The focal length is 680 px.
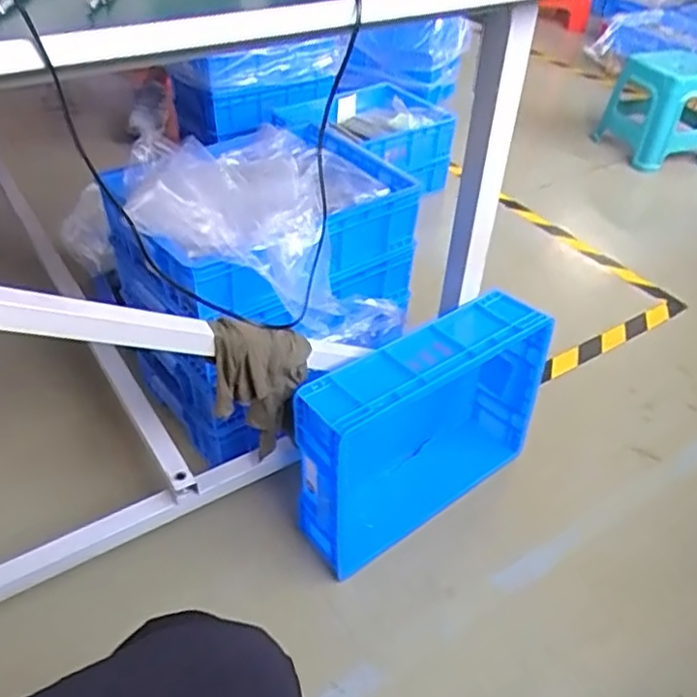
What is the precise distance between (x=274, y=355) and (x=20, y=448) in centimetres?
54.9

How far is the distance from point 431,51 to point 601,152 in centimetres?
60.5

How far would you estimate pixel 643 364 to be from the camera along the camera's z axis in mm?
1348

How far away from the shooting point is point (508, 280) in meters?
1.699

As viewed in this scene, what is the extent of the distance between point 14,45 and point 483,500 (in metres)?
0.903

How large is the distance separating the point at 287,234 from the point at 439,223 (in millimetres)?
719

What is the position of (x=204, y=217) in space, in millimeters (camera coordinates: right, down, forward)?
(-183, -167, 859)

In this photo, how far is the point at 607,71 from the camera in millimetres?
2432

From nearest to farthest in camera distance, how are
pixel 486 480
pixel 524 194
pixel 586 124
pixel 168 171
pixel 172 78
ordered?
pixel 168 171
pixel 486 480
pixel 172 78
pixel 524 194
pixel 586 124

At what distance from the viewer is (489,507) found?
3.553 ft

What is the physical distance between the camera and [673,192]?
6.736 feet

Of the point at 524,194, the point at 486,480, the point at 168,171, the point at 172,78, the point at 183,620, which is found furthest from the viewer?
the point at 524,194

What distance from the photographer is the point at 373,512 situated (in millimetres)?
1042

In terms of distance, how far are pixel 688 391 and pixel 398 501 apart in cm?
62.9

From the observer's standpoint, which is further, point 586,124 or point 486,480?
point 586,124

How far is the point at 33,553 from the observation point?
83.8 cm

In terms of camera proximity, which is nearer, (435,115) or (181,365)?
(181,365)

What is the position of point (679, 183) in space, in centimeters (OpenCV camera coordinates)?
(100.9, -50.4, 206.4)

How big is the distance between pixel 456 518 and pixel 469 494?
5.3 cm

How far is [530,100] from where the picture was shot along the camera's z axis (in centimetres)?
254.3

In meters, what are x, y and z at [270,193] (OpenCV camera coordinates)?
(-0.115, -0.230, 1.000)

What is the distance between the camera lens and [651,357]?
136.3 centimetres

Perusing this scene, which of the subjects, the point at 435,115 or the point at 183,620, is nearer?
the point at 183,620
